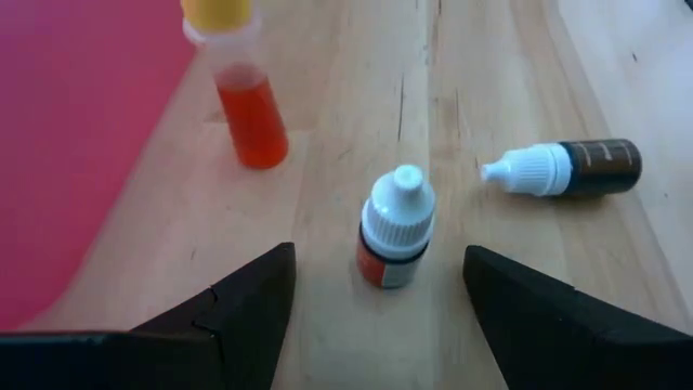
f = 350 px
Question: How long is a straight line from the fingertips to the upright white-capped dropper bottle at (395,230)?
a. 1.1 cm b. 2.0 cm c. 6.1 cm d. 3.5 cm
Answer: d

